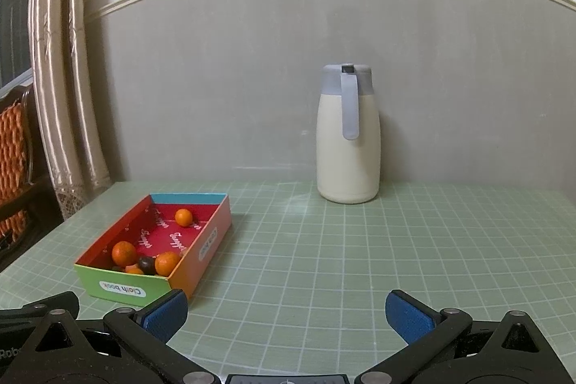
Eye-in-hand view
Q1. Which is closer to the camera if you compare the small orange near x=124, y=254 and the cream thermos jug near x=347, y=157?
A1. The small orange.

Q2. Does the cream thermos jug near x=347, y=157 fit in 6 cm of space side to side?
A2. No.

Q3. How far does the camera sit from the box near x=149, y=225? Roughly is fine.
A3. 52 cm.

